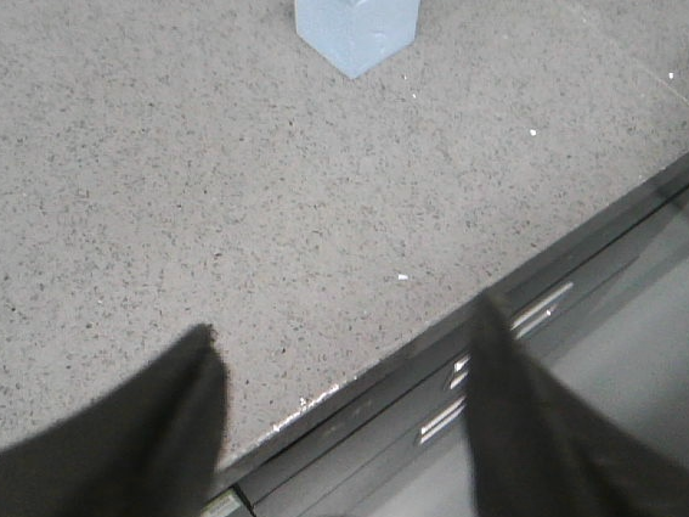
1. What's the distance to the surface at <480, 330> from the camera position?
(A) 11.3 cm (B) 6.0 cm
A
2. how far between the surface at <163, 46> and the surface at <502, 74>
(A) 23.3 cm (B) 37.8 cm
A
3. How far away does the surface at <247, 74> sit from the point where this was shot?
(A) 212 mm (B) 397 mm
B
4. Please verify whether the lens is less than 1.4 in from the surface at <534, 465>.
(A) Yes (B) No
B
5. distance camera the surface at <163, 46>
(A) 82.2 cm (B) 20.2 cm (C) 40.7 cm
C
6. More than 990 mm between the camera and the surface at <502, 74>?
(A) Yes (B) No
B
